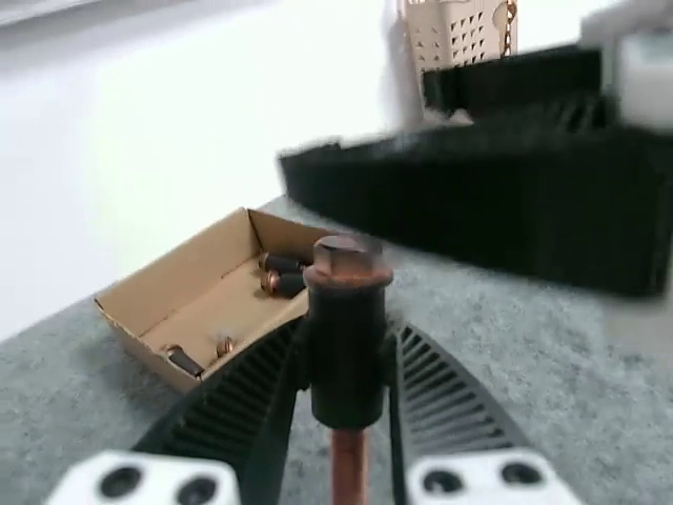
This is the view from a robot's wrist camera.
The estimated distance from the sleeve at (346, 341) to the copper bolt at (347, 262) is 2.0 cm.
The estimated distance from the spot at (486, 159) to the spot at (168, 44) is 46.1 cm.
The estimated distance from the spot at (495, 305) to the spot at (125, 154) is 35.8 cm.
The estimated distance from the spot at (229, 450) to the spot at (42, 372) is 37.5 cm.
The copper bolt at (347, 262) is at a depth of 11.1 cm.
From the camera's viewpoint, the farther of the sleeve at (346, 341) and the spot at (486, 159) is the sleeve at (346, 341).
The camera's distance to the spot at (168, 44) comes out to 44.6 cm.
